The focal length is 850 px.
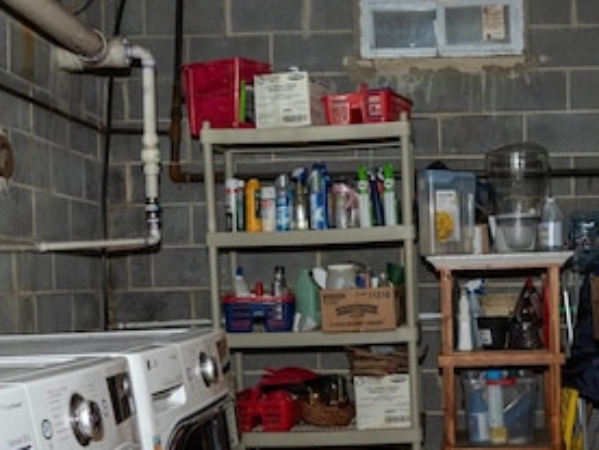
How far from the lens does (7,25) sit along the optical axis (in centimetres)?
297

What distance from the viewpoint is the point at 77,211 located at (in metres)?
3.50

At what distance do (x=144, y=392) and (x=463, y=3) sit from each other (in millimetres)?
2704

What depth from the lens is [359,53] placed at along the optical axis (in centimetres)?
372

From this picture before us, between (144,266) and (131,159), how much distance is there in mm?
457

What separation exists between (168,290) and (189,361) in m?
2.10

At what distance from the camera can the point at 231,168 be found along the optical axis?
367 cm

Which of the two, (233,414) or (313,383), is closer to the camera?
(233,414)

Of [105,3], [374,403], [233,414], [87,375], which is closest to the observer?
[87,375]

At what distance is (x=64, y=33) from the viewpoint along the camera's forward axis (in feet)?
9.97

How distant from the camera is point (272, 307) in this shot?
3.37m

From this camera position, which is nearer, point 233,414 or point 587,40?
point 233,414

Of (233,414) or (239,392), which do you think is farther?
(239,392)

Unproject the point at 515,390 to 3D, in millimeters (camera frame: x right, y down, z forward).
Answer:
(851, 650, 3260)

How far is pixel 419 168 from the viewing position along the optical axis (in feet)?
11.9

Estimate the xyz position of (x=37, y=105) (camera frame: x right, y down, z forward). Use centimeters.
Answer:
(-89, -40, 318)

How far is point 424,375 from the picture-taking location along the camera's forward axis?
366 centimetres

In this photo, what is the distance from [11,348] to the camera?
1.79 meters

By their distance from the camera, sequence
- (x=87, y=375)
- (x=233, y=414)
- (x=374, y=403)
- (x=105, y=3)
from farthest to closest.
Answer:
1. (x=105, y=3)
2. (x=374, y=403)
3. (x=233, y=414)
4. (x=87, y=375)

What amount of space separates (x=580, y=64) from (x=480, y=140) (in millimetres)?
531

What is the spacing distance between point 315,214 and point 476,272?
0.74 metres

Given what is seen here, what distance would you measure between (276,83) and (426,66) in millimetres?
706

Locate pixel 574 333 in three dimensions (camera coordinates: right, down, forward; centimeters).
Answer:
(111, 43, 332)
